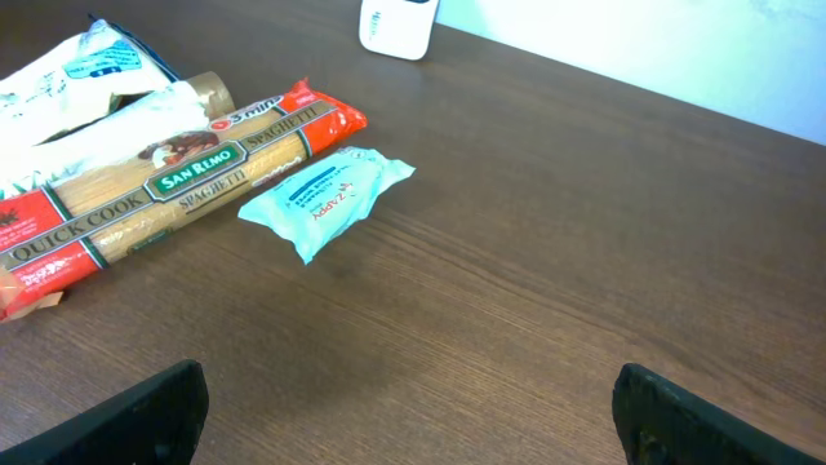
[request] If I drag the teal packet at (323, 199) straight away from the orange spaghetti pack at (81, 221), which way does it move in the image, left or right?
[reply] Right.
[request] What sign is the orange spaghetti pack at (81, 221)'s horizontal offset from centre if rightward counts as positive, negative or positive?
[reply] Negative.
